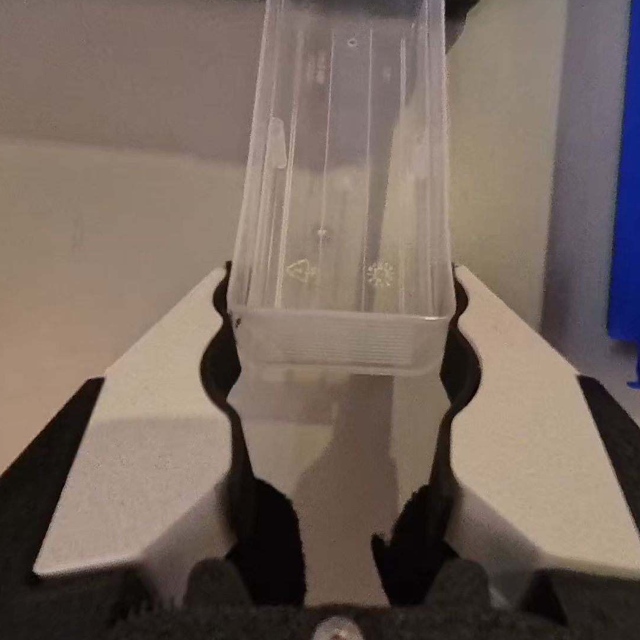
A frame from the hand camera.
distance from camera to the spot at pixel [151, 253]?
210 mm.

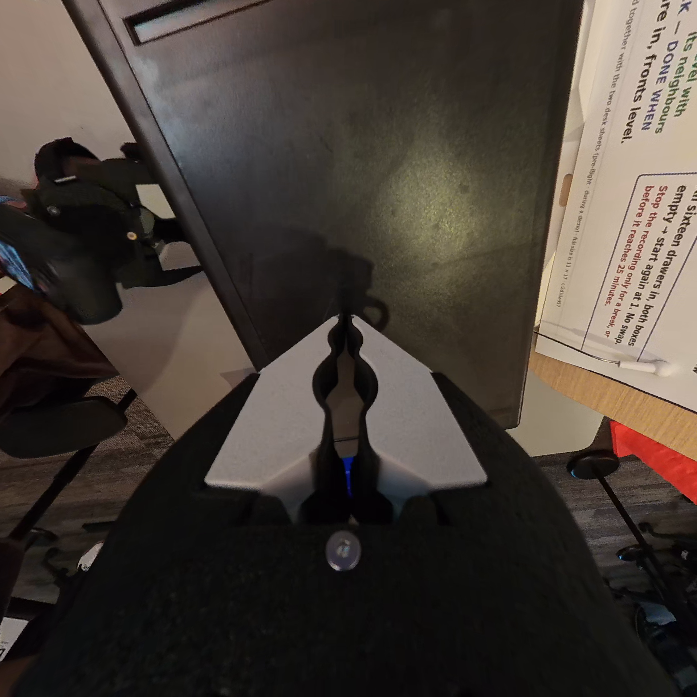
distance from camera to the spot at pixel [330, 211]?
124 mm.

